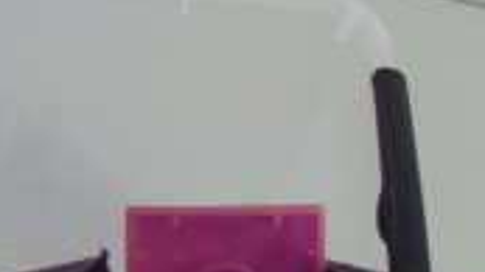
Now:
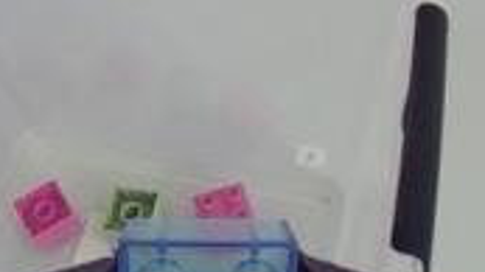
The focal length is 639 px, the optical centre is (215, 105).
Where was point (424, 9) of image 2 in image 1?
[382, 75]
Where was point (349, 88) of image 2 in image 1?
[251, 163]
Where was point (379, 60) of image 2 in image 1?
[294, 130]
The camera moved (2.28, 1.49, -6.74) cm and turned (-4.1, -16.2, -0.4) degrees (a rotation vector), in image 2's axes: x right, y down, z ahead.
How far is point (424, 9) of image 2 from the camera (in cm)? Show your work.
Same point in image 1: (382, 75)
Lens distortion: too large to triangulate
Estimated depth ≈ 23.7 cm
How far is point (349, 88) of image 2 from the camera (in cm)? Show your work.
Same point in image 1: (251, 163)
Lens distortion: small
Without the rotation = (251, 163) rotated by (4.1, 16.2, 0.4) degrees = (440, 120)
Parallax in x = 440 - 349 = 91 px
Pixels from centre = 440 - 215 = 225 px
Depth = (focal length × move right - pixels from centre × move ahead) / parallax = (639 × 2.28 - 225 × (-6.74)) / 91 = (1456.92 - (-1516.5)) / 91 = 2973.42 / 91 = 32.7 cm
